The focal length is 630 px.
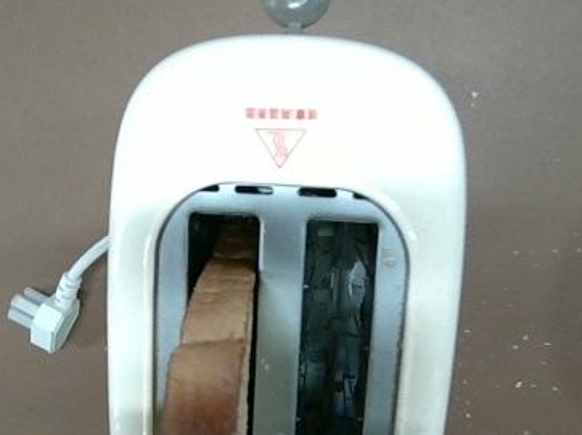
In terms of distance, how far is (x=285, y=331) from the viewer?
0.737ft

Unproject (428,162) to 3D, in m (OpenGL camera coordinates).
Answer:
(0.046, 0.018, -0.214)

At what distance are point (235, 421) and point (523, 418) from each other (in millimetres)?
289

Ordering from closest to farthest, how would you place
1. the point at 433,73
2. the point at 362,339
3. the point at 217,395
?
the point at 217,395 < the point at 362,339 < the point at 433,73

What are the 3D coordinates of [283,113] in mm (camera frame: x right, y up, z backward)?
(-3, 34, -210)

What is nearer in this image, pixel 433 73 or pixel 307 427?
pixel 307 427

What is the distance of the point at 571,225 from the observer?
370 millimetres

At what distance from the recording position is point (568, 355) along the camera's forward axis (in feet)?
1.241

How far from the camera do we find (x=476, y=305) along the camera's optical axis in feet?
1.239

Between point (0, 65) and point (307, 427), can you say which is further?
point (0, 65)

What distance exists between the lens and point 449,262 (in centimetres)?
21.9

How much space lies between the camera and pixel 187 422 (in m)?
0.152

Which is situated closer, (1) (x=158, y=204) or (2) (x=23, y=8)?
(1) (x=158, y=204)

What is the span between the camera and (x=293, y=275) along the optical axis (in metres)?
0.222

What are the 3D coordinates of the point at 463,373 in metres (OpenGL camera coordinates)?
(0.108, -0.097, -0.383)

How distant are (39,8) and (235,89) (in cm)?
21.7

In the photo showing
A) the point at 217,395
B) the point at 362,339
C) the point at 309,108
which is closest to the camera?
the point at 217,395

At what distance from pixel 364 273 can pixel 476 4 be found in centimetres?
20.4

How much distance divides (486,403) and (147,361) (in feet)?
0.810

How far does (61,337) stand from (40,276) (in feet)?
0.136

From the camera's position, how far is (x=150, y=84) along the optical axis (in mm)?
218

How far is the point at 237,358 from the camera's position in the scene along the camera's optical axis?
6.52 inches

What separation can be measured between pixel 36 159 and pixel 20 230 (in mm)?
45
